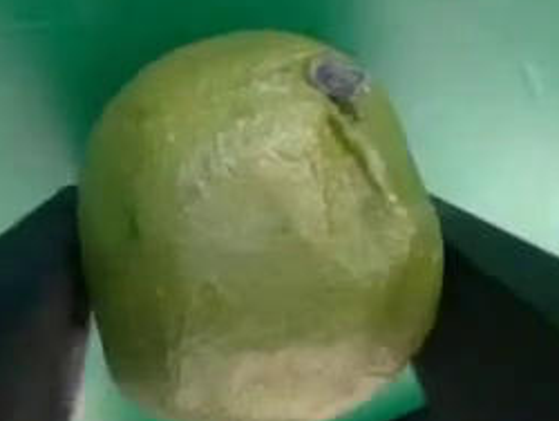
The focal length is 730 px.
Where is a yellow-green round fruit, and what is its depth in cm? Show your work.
Position in the image: (258, 229)
Edges: (85, 277), (425, 192)
Size in the image = sqrt((425 - 85)^2 + (277 - 192)^2) = 350 px
True size: about 4.1 cm
Distance = focal length * true size / size in the image = 730 * 4.1 / 350 = 8.6 cm
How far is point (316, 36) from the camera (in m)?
0.11
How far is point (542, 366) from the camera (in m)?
0.07
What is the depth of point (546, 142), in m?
0.13
